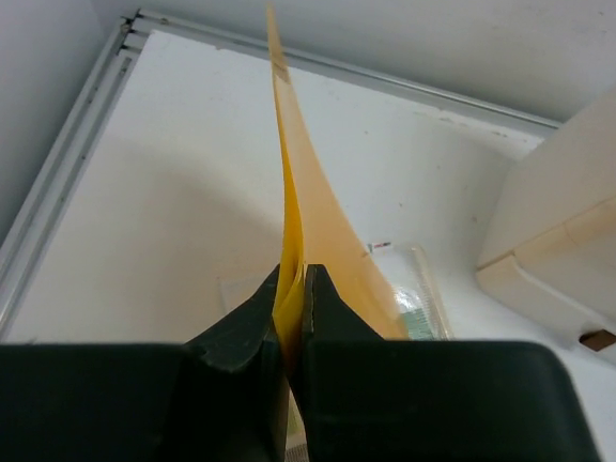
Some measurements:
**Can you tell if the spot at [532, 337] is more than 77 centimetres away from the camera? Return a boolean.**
false

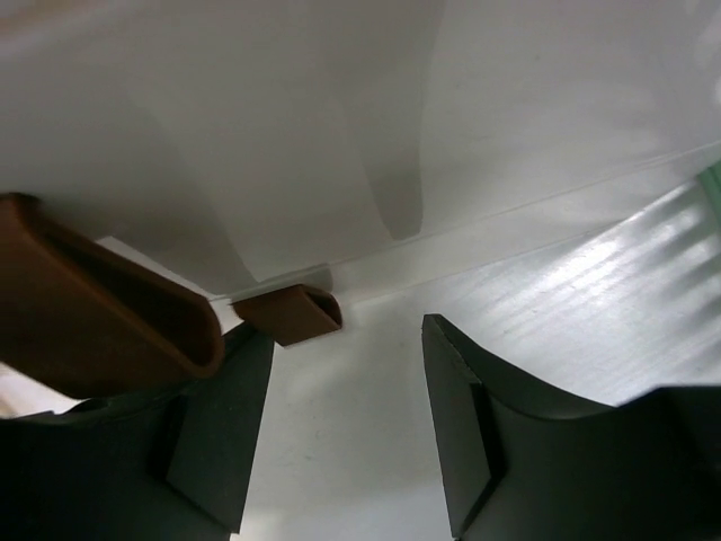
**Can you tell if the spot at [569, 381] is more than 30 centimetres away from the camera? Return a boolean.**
false

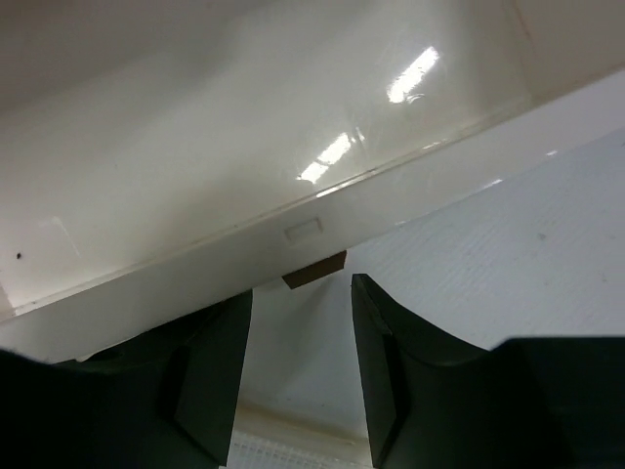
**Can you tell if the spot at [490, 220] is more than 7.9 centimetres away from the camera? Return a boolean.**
true

